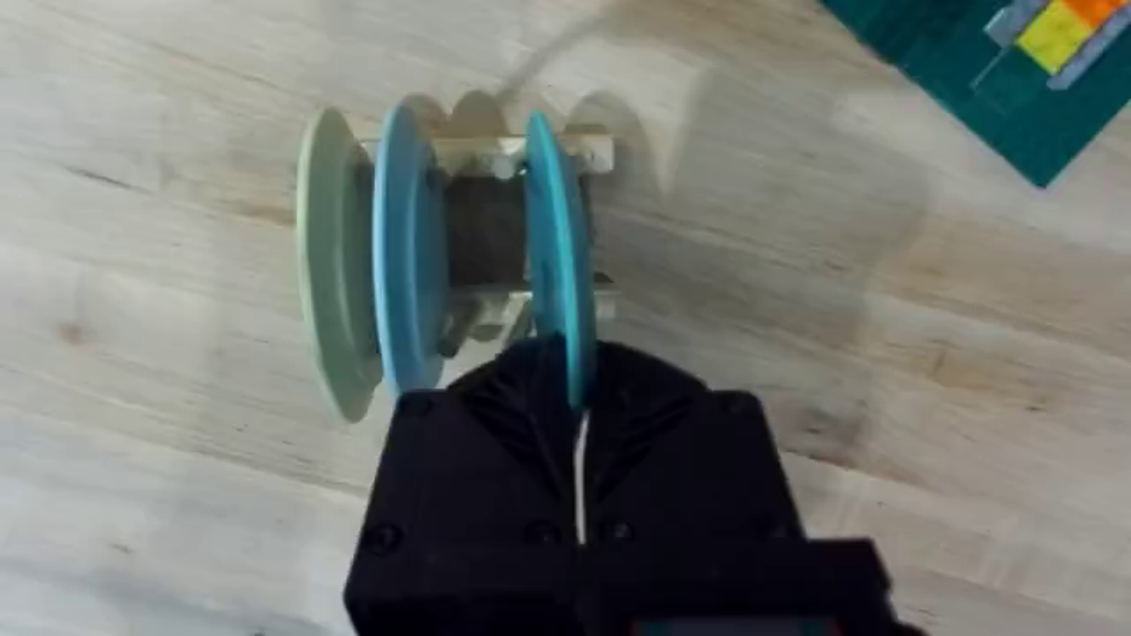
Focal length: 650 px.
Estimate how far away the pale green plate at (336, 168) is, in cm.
21.3
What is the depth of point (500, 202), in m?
0.294
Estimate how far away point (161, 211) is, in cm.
30.5
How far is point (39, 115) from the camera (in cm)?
29.5
